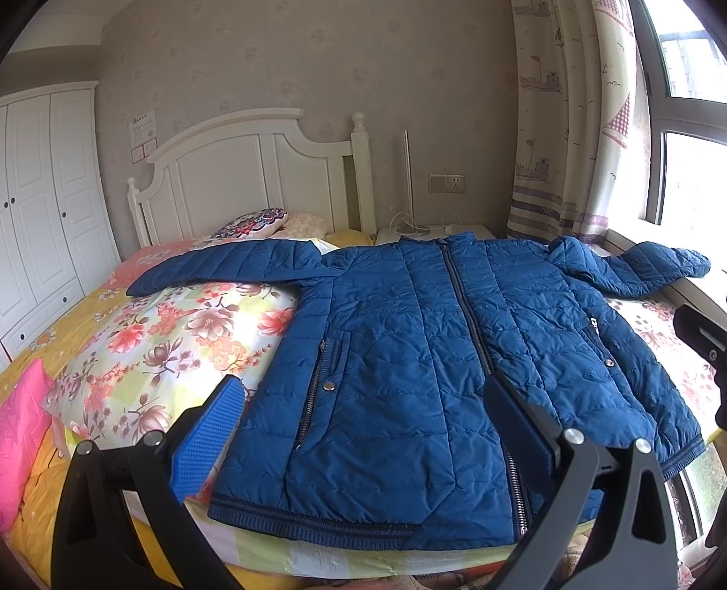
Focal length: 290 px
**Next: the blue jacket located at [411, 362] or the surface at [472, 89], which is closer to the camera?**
blue jacket located at [411, 362]

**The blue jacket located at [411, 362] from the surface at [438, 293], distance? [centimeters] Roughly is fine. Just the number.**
17

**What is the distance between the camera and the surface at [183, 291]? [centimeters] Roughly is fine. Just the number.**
46

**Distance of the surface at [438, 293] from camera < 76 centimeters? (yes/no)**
yes

